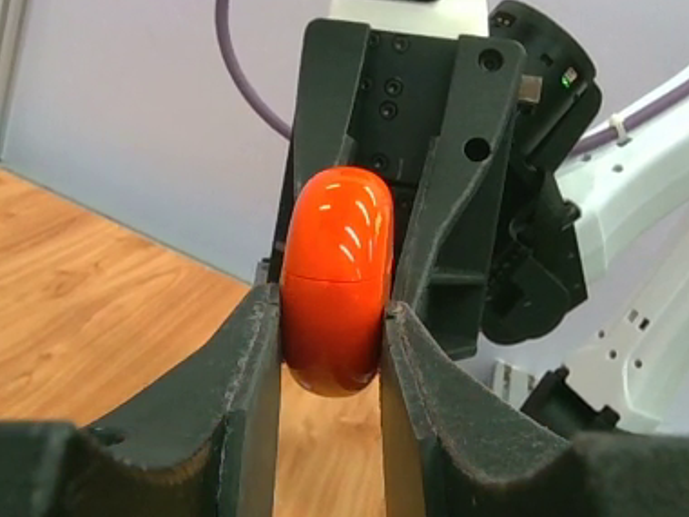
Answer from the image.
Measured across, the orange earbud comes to 0.8 inches.
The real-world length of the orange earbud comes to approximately 1.8 inches.
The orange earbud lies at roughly 5.1 inches from the camera.
